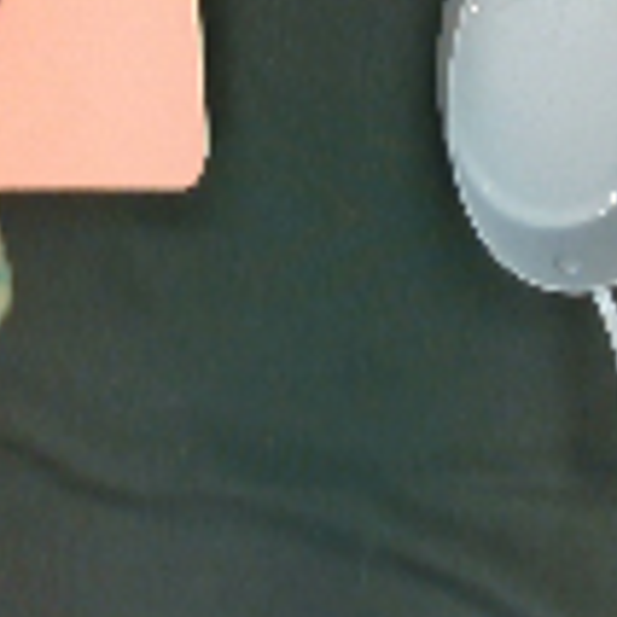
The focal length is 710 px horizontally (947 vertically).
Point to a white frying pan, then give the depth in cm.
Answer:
(567,101), 30.1 cm

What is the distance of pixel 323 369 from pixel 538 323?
0.102 m

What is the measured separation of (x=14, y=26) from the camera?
273 millimetres

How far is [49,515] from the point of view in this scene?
357 mm

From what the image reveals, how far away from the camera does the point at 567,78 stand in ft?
0.980

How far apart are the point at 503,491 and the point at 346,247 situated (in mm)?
128

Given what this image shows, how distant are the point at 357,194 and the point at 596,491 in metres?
0.171

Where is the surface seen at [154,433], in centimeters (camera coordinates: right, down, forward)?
(-7.5, 4.6, 34.4)

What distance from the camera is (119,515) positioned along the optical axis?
14.09 inches

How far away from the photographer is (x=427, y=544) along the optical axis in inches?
14.41

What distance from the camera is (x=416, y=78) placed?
11.70 inches

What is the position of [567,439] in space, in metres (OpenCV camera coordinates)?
(0.128, 0.049, 0.349)

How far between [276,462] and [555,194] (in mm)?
161

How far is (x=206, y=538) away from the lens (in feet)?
1.190

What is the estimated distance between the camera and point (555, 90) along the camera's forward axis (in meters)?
0.300
